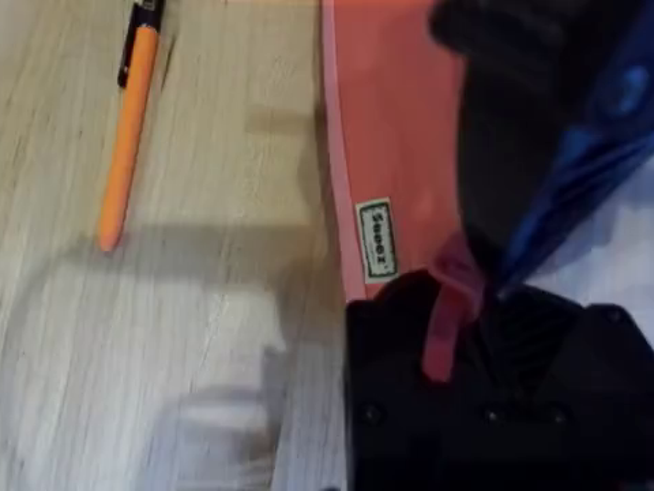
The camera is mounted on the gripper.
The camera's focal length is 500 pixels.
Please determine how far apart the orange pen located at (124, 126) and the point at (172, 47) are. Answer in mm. 51
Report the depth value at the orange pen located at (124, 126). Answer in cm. 25
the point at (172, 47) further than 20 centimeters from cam yes
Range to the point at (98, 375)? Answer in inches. 10
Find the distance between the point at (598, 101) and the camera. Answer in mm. 73
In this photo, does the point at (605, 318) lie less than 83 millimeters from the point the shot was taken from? no
